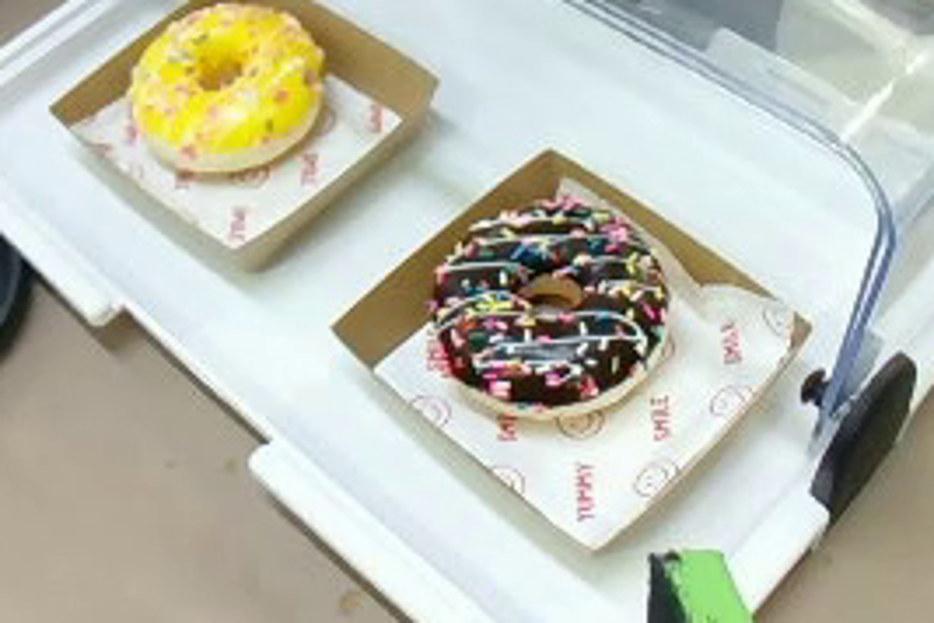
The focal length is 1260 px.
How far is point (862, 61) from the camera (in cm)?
36.1
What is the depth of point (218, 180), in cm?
57.8
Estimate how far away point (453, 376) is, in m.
0.481
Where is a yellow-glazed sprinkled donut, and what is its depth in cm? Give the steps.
Location: (225, 92)
Endpoints: (131, 89), (320, 89)
Span in pixels = 320 - 131 = 189 px
True span ≈ 9.2 cm
Distance from the camera = focal length × true span / span in pixels = 1260 × 9.2 / 189 = 61.3 cm
